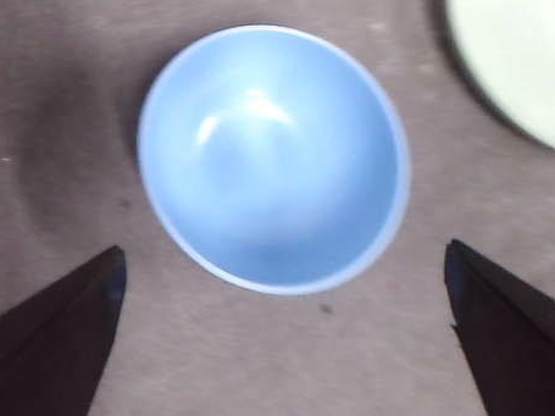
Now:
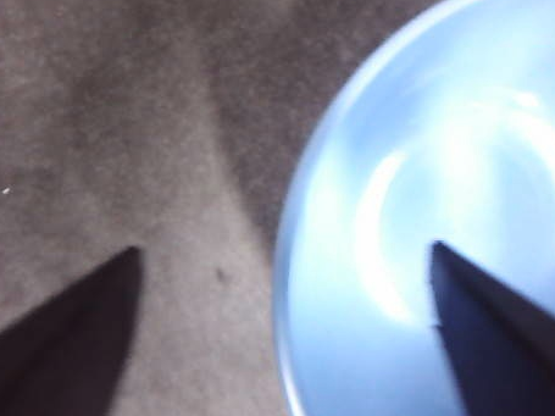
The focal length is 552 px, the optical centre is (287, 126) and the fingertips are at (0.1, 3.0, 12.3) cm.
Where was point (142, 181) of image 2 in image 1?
[78, 152]
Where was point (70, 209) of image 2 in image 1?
[41, 168]
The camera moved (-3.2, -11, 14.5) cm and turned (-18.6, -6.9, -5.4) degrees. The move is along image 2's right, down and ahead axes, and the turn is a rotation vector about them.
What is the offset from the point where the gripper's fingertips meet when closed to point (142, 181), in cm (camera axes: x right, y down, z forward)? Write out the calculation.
In image 1: (78, 152)
Lens distortion: small
Corrected for the turn = (78, 152) rotated by (18.6, 6.9, 5.4) degrees = (151, -46)
Shift in y = -46 - 181 = -227 px
Pixels from centre = -46 - 126 = -172 px
Depth = (focal length × move down - pixels from centre × move ahead) / shift = (552 × (-11) - (-172) × 14.5) / (-227) = (-6072 - (-2494)) / (-227) = -3578 / (-227) = 15.8 cm
Right of the camera = (x - centre x) × depth / focal length = (142 - 287) × 15.8 / 552 = -4.2 cm
Down from the camera = (y - centre y) × depth / focal length = (181 - 126) × 15.8 / 552 = 1.6 cm
From the fingertips = (right, down, depth) - fingertips = (-4.2, 1.6, 15.8) - (0.1, 3.0, 12.3) = (-4.3, -1.4, 3.5) cm
Between the fingers? no
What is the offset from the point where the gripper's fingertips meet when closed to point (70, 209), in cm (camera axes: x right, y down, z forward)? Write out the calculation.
In image 1: (41, 168)
Lens distortion: small
Corrected for the turn = (41, 168) rotated by (18.6, 6.9, 5.4) degrees = (116, -32)
Shift in y = -32 - 209 = -241 px
Pixels from centre = -32 - 126 = -158 px
Depth = (focal length × move down - pixels from centre × move ahead) / shift = (552 × (-11) - (-158) × 14.5) / (-241) = (-6072 - (-2291)) / (-241) = -3781 / (-241) = 15.7 cm
Right of the camera = (x - centre x) × depth / focal length = (70 - 287) × 15.7 / 552 = -6.2 cm
Down from the camera = (y - centre y) × depth / focal length = (209 - 126) × 15.7 / 552 = 2.4 cm
From the fingertips = (right, down, depth) - fingertips = (-6.2, 2.4, 15.7) - (0.1, 3.0, 12.3) = (-6.3, -0.6, 3.4) cm
Between the fingers? no
